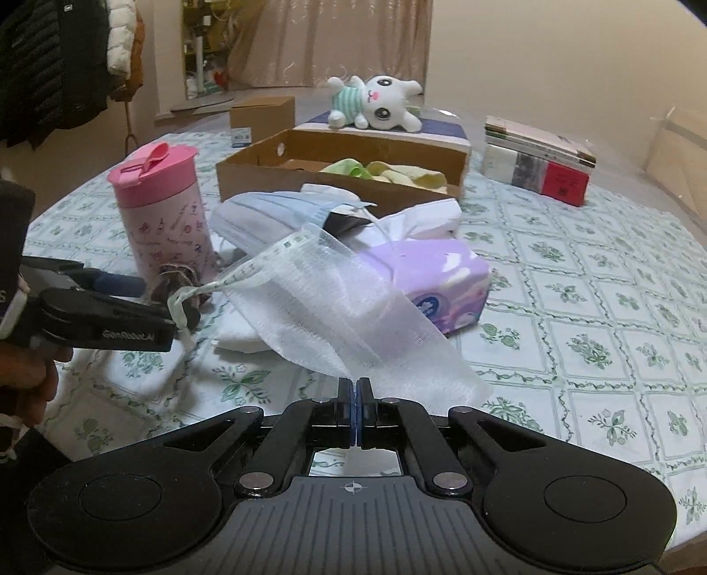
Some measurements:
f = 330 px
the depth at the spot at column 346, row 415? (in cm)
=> Somewhere near 9.8cm.
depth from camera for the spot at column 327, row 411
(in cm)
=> It's 10.0cm away.
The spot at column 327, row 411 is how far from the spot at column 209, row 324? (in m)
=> My estimate is 0.212m.
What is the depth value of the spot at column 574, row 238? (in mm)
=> About 411mm.
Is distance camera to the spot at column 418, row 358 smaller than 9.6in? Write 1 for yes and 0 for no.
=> 1
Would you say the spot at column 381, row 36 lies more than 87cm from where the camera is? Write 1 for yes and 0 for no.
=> 1
